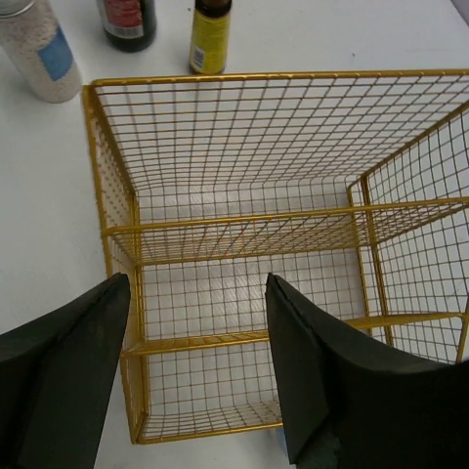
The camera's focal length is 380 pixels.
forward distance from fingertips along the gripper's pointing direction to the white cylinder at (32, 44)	277 mm
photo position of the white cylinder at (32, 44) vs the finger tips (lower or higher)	Higher
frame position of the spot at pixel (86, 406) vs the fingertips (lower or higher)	Lower
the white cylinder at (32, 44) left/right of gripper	Left
